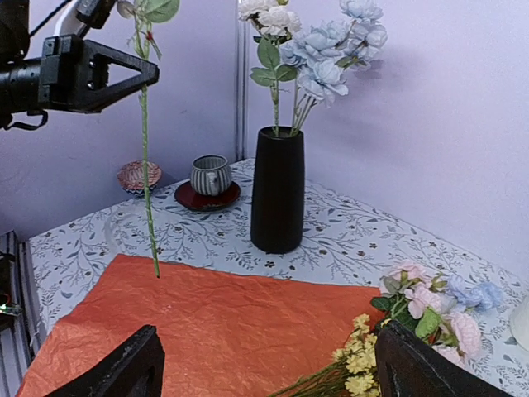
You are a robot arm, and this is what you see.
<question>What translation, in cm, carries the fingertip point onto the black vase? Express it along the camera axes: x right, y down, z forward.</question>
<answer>(1.9, -4.9, 35.7)</answer>
